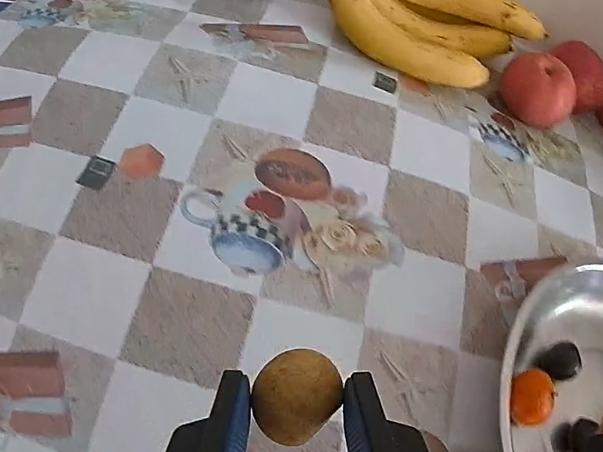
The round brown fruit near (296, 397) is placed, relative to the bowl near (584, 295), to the left in this shot.
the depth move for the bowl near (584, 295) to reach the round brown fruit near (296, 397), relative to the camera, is closer
